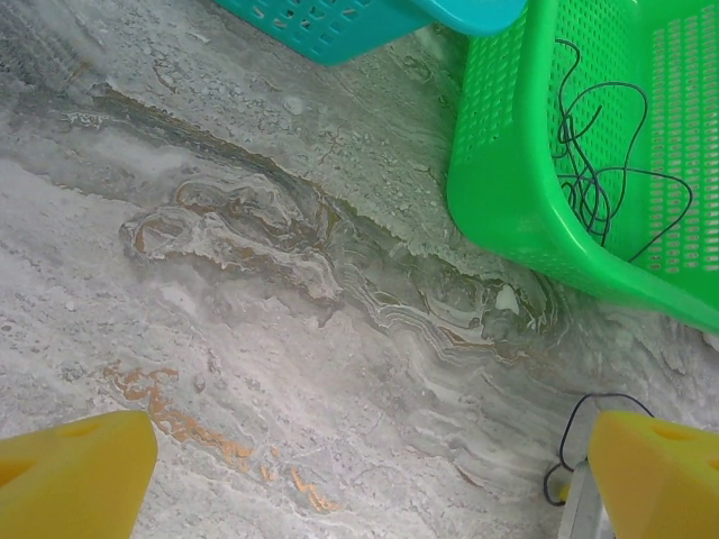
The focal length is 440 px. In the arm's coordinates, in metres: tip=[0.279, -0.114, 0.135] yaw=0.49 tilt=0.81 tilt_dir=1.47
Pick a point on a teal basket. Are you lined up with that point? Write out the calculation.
Teal basket: pixel (328, 30)
Spot straight below the gripper: (232, 395)
Offset right in the image ≈ 0.023 m
Offset up in the image ≈ 0.164 m
Image right, in the arm's axes = (cos(yaw), sin(yaw)) = (cos(0.49), sin(0.49)) = (0.882, 0.471)
Image up, in the arm's axes = (-sin(yaw), cos(yaw)) = (-0.471, 0.882)
Move = offset right × image right + offset up × image up = 0.023 × (0.882, 0.471) + 0.164 × (-0.471, 0.882) = (-0.057, 0.155) m
Target = tip + move = (0.279, -0.114) + (-0.057, 0.155) = (0.222, 0.041) m
Length of the move = √((-0.057)² + 0.155²) = 0.165 m
Lined up (within 0.02 m)? 0.165 ≥ 0.02, so no
